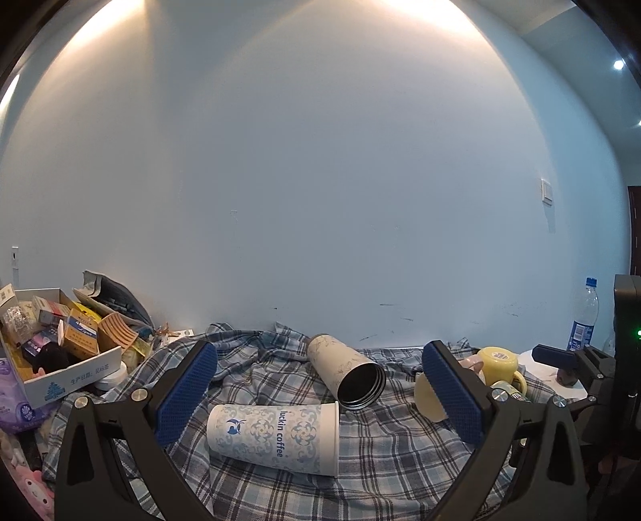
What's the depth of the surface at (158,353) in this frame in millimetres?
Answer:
282
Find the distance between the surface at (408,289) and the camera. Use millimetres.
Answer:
558
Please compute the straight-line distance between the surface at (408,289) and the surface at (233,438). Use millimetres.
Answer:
487
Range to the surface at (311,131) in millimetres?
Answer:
483
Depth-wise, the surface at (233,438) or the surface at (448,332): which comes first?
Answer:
surface at (233,438)
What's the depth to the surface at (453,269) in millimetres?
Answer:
568
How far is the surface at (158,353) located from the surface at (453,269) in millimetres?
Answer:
651
